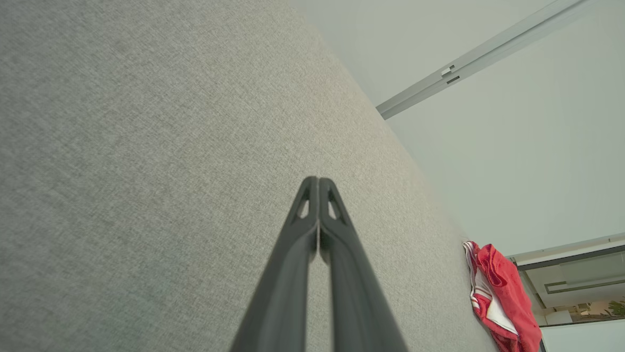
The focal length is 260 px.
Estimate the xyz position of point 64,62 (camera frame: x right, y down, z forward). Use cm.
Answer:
(-13.0, -6.0, 12.6)

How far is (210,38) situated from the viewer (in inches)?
8.05

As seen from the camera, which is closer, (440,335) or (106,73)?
(106,73)

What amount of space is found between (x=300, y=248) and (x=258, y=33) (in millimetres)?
252

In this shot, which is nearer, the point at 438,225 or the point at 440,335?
the point at 440,335

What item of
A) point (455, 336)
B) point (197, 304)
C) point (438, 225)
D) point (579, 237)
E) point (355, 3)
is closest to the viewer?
point (197, 304)

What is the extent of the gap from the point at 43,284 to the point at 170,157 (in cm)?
8.2

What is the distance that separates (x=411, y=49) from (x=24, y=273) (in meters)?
0.764

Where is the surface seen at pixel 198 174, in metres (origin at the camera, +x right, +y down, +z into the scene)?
(-0.072, -0.001, 0.162)

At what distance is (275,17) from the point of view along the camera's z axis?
0.295m

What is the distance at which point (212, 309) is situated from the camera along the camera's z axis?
0.486 feet

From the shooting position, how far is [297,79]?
0.276 metres

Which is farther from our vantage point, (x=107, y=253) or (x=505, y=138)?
(x=505, y=138)

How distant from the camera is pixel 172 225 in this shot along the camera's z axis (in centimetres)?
14.3

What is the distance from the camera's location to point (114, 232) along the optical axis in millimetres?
124

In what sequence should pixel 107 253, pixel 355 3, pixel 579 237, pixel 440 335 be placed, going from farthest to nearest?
1. pixel 579 237
2. pixel 355 3
3. pixel 440 335
4. pixel 107 253

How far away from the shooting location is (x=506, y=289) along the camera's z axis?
44.8 cm

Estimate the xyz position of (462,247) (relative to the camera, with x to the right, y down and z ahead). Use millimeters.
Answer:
(300, 144, 529)

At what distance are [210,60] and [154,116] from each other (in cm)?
7.1

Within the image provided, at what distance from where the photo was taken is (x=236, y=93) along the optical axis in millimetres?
204

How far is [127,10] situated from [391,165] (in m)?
0.342

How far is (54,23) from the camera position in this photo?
0.127 m

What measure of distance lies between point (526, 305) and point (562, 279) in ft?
10.889
